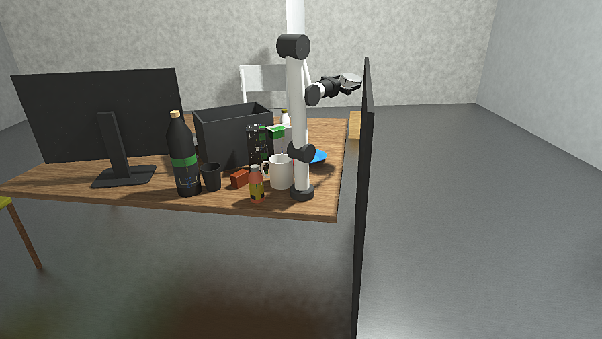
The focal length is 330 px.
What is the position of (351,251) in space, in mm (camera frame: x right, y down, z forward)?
(295, 481, 1960)

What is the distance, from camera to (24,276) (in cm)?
183.1

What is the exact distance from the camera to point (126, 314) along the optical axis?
5.214 ft

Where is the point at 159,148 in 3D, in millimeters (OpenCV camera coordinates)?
(-572, -83, 1348)

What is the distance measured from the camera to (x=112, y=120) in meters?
1.244

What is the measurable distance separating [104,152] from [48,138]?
0.634 feet

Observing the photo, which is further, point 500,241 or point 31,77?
point 500,241

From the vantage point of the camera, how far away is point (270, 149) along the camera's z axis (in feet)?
4.623

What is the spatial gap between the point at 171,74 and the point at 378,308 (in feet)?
4.499

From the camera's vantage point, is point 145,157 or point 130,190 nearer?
point 130,190

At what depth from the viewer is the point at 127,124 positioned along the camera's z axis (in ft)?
4.215

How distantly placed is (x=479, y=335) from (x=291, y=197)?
3.462 ft

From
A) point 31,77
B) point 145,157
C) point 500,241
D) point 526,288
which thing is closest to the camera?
point 31,77

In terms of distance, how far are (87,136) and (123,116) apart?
16.3 centimetres

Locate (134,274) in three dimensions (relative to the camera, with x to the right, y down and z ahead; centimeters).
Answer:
(-91.4, 57.6, 182.3)

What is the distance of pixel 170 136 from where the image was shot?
3.682ft

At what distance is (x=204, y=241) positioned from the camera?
6.775 feet

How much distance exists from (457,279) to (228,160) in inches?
52.29

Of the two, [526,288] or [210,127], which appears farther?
[526,288]

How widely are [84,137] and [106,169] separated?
0.626ft

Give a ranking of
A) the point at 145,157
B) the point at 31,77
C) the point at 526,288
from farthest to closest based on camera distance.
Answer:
the point at 526,288 > the point at 145,157 > the point at 31,77

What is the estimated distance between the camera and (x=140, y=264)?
6.213 feet

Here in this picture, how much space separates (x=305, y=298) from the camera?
5.428ft
